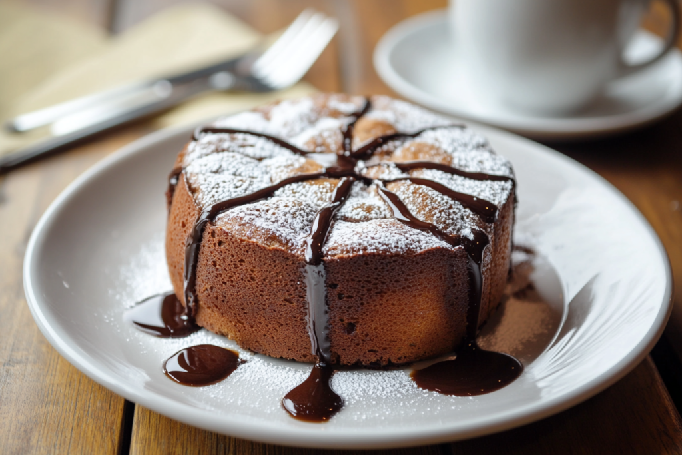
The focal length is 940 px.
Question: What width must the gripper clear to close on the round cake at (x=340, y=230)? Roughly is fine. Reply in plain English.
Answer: Somewhere near 0.12 m.

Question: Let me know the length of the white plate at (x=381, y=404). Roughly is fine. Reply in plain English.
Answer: Probably 0.22 m.

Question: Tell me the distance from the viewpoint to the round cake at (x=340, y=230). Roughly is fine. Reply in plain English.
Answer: About 0.31 m from the camera.

